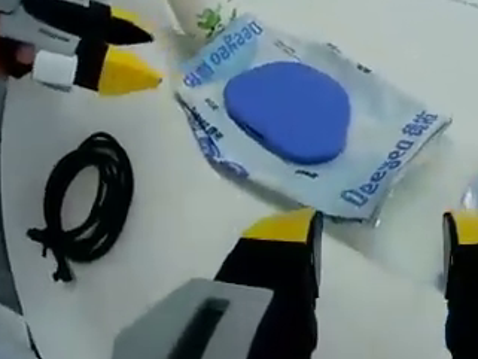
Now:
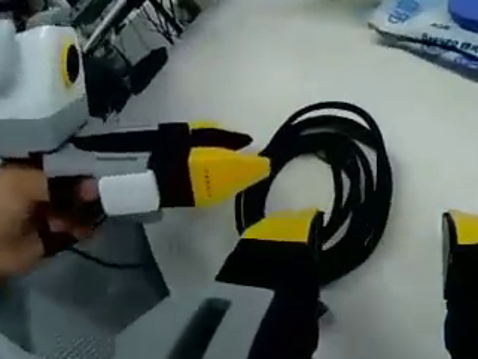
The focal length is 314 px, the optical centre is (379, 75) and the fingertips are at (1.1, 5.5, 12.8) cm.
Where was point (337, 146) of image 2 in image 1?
[107, 165]
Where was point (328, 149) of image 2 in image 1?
[102, 165]
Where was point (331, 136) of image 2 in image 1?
[107, 157]
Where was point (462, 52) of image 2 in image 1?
[207, 135]
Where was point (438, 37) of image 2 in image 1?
[200, 114]
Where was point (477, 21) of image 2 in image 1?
[233, 112]
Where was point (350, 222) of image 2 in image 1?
[96, 227]
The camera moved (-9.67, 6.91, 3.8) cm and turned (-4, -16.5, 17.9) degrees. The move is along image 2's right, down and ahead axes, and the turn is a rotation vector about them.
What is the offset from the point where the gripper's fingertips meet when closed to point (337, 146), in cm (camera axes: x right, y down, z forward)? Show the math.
Match in image 1: (107, 165)
Lens distortion: too large to triangulate
Depth ≈ 18.2 cm
Right of the camera = (x - centre x) · depth / focal length = (337 - 379) · 18.2 / 314 = -2.4 cm
Down from the camera = (y - centre y) · depth / focal length = (146 - 75) · 18.2 / 314 = 4.1 cm
From the fingertips = (right, down, depth) - fingertips = (-2.4, 4.1, 18.2) - (1.1, 5.5, 12.8) = (-3.5, -1.4, 5.4) cm
Between the fingers? no
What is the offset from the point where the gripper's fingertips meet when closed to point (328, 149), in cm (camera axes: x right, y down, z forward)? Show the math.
Match in image 1: (102, 165)
Lens distortion: too large to triangulate
Depth ≈ 18.4 cm
Right of the camera ≈ -3.1 cm
Down from the camera ≈ 4.5 cm
From the fingertips = (right, down, depth) - fingertips = (-3.1, 4.5, 18.4) - (1.1, 5.5, 12.8) = (-4.2, -1.0, 5.6) cm
Between the fingers? no
